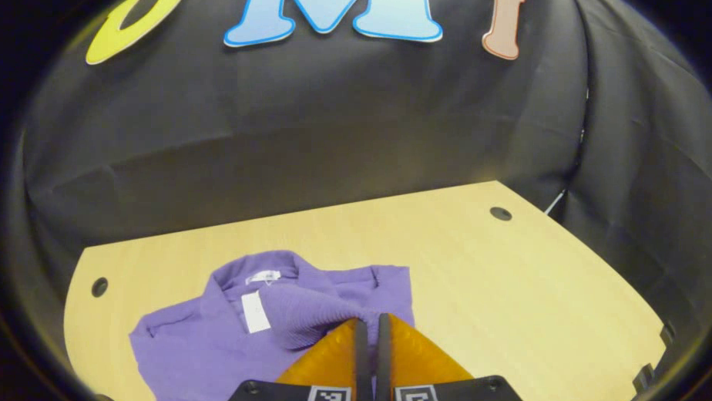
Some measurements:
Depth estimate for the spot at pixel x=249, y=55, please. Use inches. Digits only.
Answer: 12.7
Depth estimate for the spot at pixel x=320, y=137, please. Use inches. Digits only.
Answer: 17.7
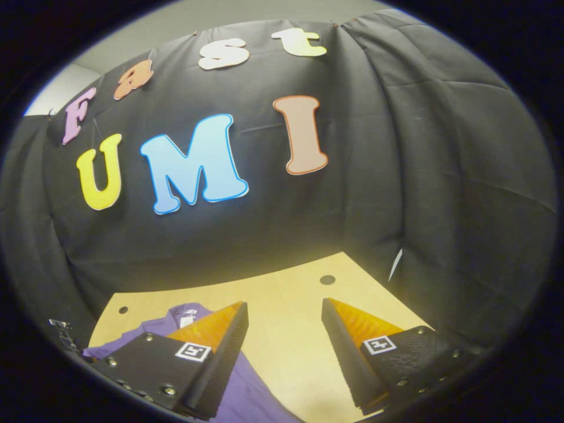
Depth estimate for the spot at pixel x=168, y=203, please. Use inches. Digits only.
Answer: 21.9
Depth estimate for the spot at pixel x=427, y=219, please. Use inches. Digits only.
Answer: 21.5
